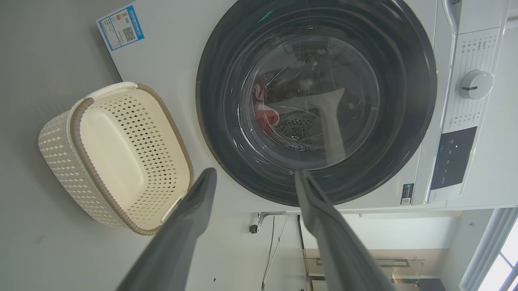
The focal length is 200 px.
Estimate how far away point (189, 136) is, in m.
0.477
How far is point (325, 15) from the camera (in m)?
0.328
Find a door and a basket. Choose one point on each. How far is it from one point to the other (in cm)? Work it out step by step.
Door: pixel (404, 81), depth ≈ 33.5 cm
Basket: pixel (56, 149), depth ≈ 24.4 cm
Offset in the image plane ≈ 53.1 cm
Depth offset = 33.5 - 24.4 = 9.1 cm
Total distance = √(offset in the image plane² + depth offset²) = √(53.1² + 9.1²) = 53.9 cm
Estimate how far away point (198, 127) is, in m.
0.461
